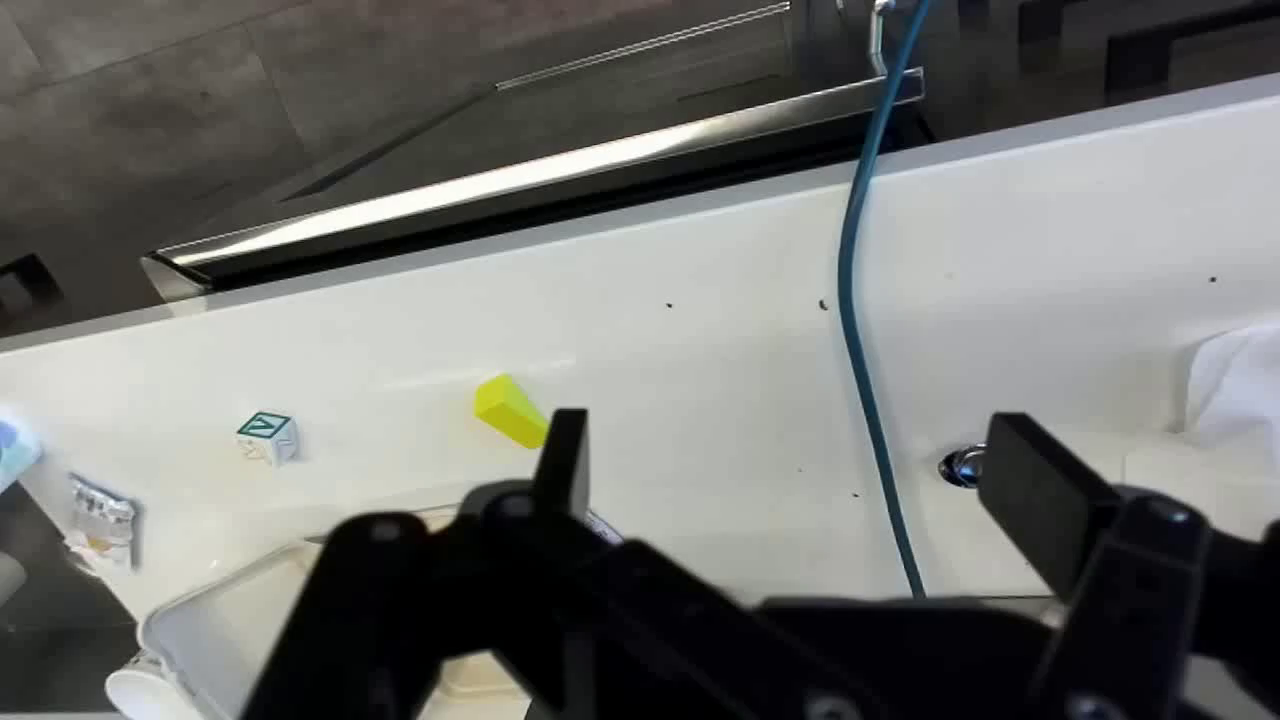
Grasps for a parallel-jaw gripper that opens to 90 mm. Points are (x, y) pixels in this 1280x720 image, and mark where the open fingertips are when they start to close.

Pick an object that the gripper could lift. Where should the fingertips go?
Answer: [[241, 408], [304, 458]]

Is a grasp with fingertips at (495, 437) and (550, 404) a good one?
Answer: Yes

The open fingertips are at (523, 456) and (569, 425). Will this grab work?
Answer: No

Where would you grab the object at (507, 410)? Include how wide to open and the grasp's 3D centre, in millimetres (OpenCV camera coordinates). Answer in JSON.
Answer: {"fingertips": [[492, 436], [545, 396]], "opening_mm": 61, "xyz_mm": [-93, 40, 543]}

